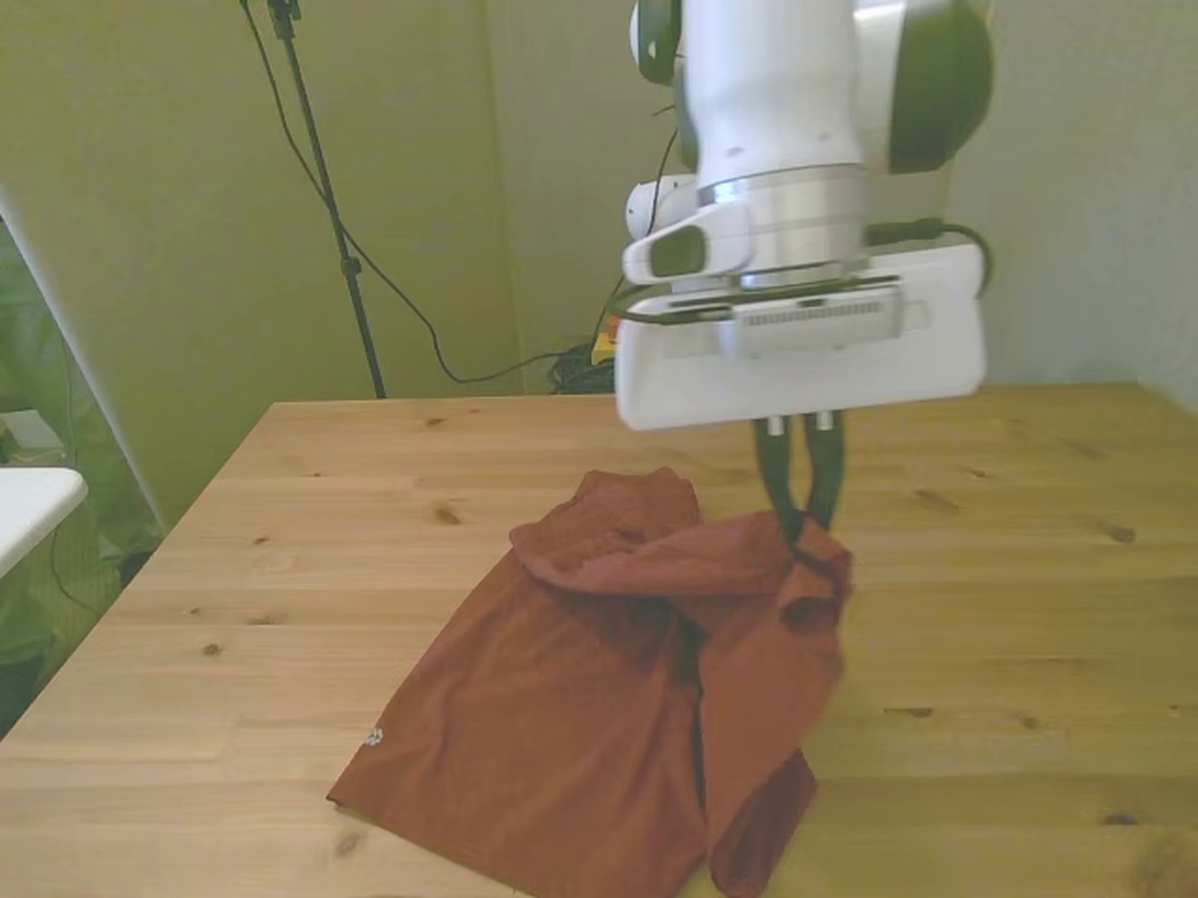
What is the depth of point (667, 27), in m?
0.733
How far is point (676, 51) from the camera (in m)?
0.752
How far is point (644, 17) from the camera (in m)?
0.737
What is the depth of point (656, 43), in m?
0.746
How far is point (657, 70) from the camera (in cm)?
77.3
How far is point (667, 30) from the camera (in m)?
0.736
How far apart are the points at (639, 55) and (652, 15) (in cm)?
4.2
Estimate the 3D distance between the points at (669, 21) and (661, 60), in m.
0.037
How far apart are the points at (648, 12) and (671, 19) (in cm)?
2.4
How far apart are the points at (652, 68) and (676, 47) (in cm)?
3.4
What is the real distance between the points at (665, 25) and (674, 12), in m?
0.019
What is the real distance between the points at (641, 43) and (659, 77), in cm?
4.2
